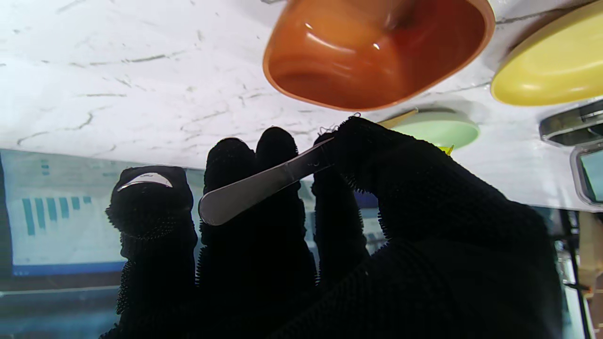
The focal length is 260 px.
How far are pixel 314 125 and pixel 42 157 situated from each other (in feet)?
2.102

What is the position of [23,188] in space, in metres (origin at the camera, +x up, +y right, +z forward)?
(-0.041, -0.570, 0.538)

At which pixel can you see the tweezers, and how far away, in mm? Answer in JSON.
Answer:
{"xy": [264, 181], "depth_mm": 98}

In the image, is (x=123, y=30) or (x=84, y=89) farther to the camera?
(x=84, y=89)

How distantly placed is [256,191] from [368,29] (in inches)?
4.61

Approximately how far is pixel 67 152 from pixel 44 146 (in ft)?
0.105

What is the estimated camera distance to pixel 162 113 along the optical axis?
27.4 centimetres

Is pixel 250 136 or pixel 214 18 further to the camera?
pixel 250 136

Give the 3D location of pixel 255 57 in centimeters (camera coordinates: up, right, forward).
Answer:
(8.0, -2.7, 18.5)

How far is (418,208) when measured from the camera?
63 millimetres

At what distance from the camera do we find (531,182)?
1.460 feet

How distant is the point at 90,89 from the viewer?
236 mm

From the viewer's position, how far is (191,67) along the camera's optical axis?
199mm

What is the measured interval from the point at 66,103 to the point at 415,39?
0.326 m

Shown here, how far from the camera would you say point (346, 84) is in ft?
0.544

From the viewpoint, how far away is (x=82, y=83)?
0.226 meters

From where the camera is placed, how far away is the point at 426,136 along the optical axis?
28.7 centimetres

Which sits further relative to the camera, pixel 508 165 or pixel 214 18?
pixel 508 165
